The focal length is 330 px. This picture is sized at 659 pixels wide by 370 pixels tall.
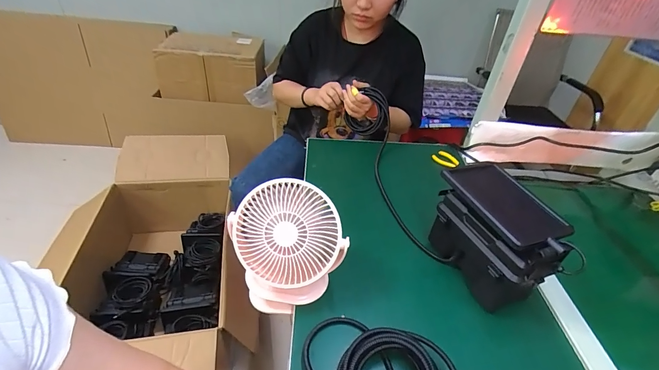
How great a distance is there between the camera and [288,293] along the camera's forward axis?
0.495 metres

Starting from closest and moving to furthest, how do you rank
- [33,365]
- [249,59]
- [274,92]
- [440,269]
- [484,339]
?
[33,365] → [484,339] → [440,269] → [274,92] → [249,59]

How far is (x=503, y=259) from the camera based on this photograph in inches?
17.94

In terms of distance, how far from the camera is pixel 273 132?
5.601 ft

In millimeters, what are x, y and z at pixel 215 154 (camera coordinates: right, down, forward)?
(-492, -132, 1429)

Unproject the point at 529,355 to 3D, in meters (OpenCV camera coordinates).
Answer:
(0.273, 0.232, 0.448)

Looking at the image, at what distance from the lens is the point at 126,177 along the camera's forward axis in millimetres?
1365

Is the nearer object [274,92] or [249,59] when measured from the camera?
[274,92]

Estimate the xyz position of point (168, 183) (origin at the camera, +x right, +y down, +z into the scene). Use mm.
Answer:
(-684, -8, 1398)

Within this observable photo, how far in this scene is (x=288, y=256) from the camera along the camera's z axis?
0.454 m

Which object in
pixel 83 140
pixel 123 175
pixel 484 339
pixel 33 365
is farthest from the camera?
pixel 83 140

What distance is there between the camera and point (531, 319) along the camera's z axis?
1.574 feet

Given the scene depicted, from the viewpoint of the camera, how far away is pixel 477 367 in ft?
1.473

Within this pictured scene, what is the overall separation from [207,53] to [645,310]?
178.7 cm

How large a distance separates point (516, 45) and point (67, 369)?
0.828 meters

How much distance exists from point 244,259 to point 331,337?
0.539 ft

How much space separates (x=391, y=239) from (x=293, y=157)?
0.545 m

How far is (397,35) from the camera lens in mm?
951

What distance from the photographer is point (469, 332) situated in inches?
18.96

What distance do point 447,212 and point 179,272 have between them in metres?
1.071

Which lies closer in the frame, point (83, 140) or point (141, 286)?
point (141, 286)

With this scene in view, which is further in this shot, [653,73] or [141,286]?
[653,73]

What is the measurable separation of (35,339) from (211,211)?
1.294 meters
